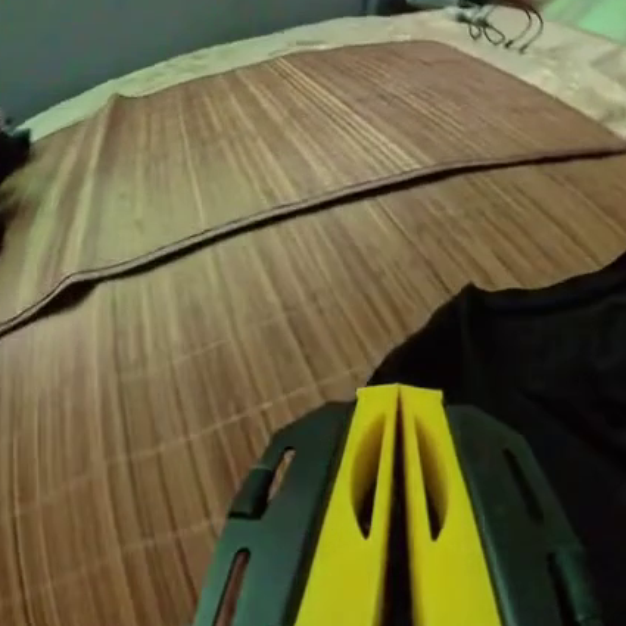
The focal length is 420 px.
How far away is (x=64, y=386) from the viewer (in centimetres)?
32.3

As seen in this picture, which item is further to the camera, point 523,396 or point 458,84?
point 458,84

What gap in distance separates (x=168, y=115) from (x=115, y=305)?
0.485m

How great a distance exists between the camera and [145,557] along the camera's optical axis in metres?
0.221

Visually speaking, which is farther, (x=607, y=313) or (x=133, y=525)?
(x=607, y=313)

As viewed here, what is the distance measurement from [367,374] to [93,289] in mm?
290

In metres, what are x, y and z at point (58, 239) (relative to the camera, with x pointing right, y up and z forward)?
(-0.315, 0.101, 0.472)

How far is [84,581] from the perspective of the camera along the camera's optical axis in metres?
0.215

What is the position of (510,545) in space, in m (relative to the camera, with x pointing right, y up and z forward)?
(0.037, -0.043, 0.063)

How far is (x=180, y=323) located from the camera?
1.138 ft

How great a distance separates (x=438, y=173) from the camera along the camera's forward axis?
1.483 ft

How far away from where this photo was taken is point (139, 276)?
0.397 metres

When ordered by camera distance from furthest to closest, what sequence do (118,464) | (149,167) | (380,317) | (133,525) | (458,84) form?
(458,84) > (149,167) > (380,317) > (118,464) > (133,525)

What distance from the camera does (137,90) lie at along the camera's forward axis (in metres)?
0.879

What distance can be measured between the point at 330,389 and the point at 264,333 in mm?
75

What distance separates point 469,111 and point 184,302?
0.501 m

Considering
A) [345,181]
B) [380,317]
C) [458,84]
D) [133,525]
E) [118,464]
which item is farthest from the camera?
[458,84]

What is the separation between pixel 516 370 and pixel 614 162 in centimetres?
43.2

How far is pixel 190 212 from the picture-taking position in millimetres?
452

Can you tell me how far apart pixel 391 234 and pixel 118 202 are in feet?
1.129

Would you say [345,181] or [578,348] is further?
[345,181]

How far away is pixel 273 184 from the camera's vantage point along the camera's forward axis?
1.526 ft

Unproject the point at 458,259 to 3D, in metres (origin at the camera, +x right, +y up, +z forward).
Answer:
(0.127, 0.050, 0.354)
